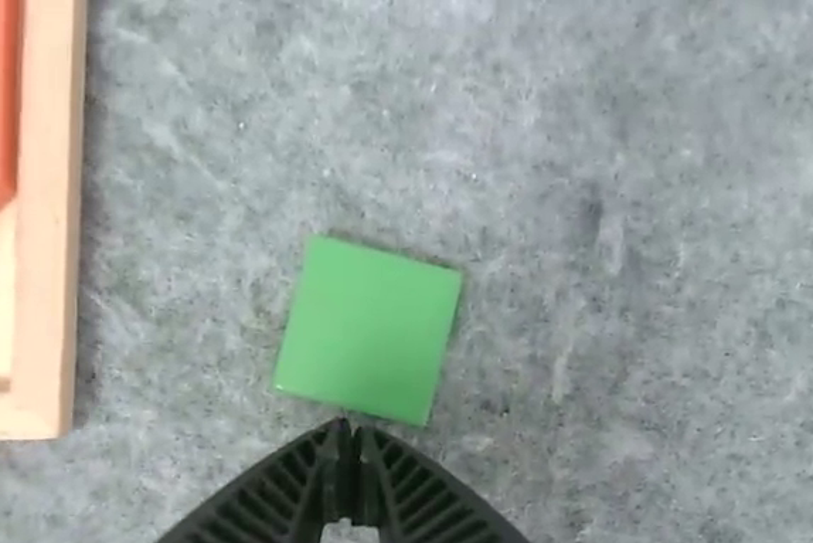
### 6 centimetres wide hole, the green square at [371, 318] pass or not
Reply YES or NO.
YES

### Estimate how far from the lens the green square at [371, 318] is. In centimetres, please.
Approximately 14.4 centimetres.

